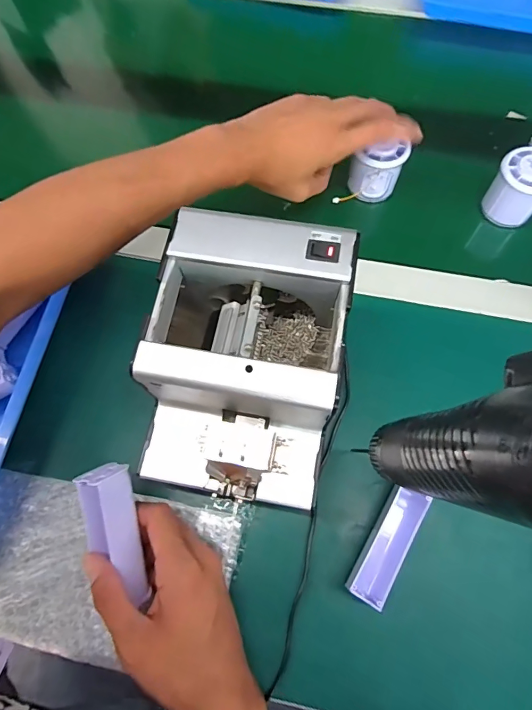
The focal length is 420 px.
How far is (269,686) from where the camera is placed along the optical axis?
1.017 feet

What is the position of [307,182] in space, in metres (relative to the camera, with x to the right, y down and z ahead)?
(0.041, -0.171, 0.418)

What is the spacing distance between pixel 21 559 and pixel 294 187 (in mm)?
409

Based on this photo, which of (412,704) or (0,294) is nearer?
(0,294)

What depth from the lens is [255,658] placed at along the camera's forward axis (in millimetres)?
320

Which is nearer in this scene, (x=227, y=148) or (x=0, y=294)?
(x=0, y=294)

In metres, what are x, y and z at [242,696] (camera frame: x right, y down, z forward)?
(-0.015, 0.227, 0.280)

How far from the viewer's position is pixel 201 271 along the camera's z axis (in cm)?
28.9

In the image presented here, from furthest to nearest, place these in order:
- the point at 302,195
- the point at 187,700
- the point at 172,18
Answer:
1. the point at 172,18
2. the point at 302,195
3. the point at 187,700

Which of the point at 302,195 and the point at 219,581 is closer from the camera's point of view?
the point at 219,581

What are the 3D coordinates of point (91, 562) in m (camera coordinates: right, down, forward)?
(-0.117, 0.139, 0.282)

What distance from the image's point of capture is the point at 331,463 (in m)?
0.37

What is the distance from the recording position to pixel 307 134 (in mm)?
374

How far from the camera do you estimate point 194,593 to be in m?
0.28

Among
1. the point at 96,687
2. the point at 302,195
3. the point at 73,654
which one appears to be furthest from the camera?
the point at 96,687

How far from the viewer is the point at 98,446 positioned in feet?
1.32

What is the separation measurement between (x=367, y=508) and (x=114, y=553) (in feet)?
0.66

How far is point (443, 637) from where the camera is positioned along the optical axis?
1.120 feet

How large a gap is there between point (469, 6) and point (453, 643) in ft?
2.82

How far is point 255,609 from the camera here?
0.33m

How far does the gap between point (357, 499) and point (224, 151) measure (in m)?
0.32

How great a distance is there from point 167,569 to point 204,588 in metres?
0.03

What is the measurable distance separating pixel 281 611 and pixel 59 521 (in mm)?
197
